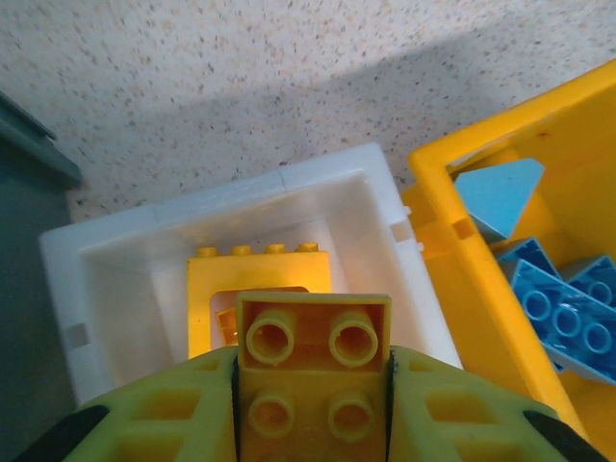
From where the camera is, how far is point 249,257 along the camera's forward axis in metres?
0.168

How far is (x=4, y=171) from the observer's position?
13.0cm

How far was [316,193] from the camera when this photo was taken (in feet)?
0.471

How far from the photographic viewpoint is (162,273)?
196mm

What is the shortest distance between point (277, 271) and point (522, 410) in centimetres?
11.9

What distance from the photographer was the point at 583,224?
0.211m

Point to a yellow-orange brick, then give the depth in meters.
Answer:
(314, 332), 0.077 meters

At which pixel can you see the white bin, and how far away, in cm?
[226, 207], 13.0 cm

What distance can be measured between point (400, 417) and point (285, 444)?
0.096ft

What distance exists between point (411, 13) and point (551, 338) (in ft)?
0.697

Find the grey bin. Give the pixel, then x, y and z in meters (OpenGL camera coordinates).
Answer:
[24, 192], at (-0.110, 0.015, -0.144)

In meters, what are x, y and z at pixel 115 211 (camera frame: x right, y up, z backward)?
(-0.103, 0.010, -0.199)

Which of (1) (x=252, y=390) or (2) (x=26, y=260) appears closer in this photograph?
(1) (x=252, y=390)

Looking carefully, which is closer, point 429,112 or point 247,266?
point 247,266

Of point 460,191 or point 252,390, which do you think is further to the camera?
point 460,191

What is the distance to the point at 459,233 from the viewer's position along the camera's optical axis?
0.137m

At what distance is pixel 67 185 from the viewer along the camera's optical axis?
19.2cm

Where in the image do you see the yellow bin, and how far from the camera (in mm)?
(462, 241), 137 mm

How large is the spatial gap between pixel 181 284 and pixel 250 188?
0.091 meters

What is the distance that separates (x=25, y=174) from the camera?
148 millimetres

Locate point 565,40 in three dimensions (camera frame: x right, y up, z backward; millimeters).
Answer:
(180, 132, -259)
